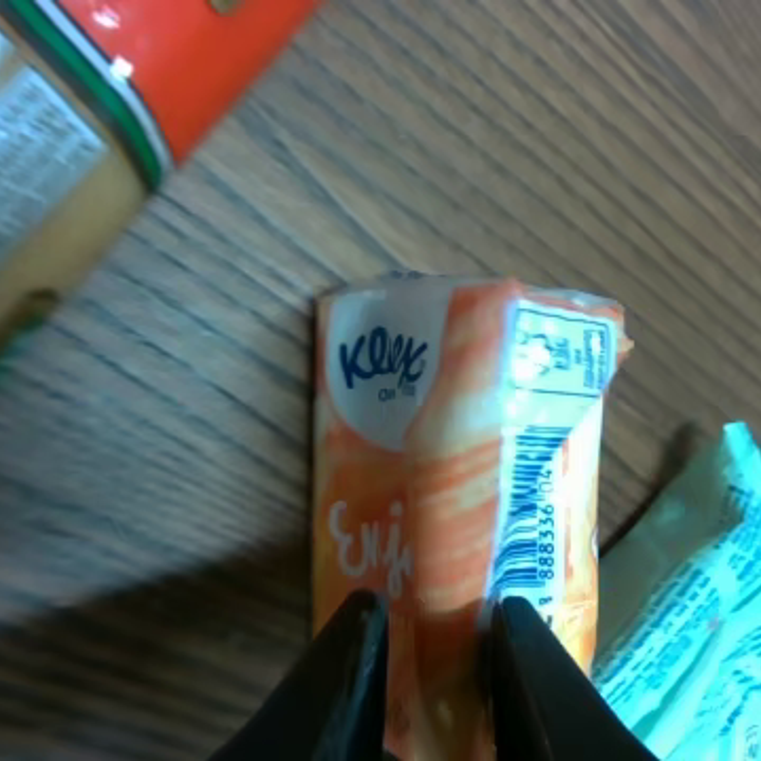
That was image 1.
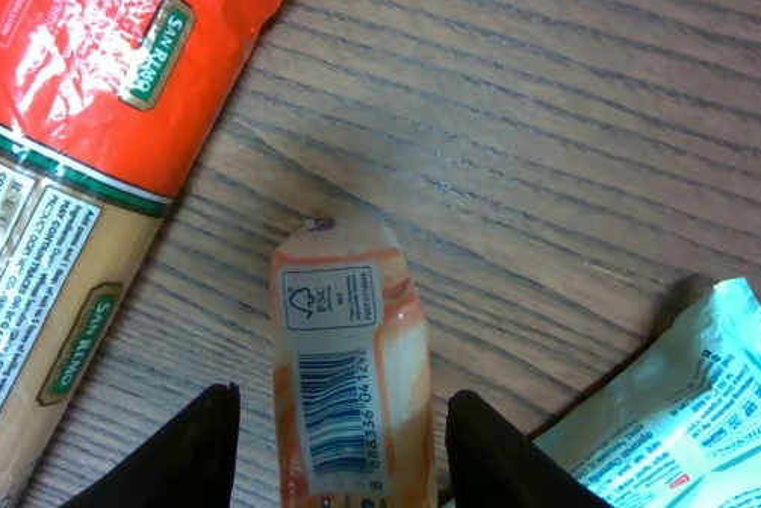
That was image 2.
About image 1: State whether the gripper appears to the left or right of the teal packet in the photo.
left
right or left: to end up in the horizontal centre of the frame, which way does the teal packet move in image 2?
left
